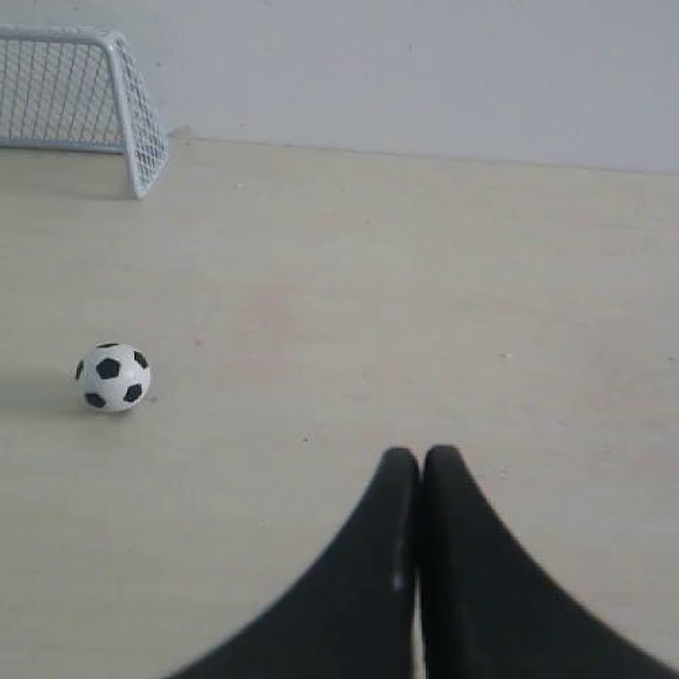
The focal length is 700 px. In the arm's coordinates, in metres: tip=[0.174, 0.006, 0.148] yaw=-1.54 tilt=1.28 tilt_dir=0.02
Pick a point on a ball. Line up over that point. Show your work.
Ball: pixel (113, 376)
Spot straight below the gripper: below the picture
Gap right in the picture ≈ -0.146 m
Gap up in the picture ≈ 0.185 m
Picture right, in the arm's axes = (cos(yaw), sin(yaw)) = (cos(-1.54), sin(-1.54)) = (0.031, -1.000)
Picture up, in the arm's axes = (-sin(yaw), cos(yaw)) = (1.000, 0.031)
Move = gap right × picture right + gap up × picture up = -0.146 × (0.031, -1.000) + 0.185 × (1.000, 0.031) = (0.180, 0.152) m
Goal = tip + move = (0.174, 0.006) + (0.180, 0.152) = (0.354, 0.158) m
Length of the move = √(0.180² + 0.152²) = 0.236 m
Lined up already (within 0.02 m)? 0.236 ≥ 0.02, so no
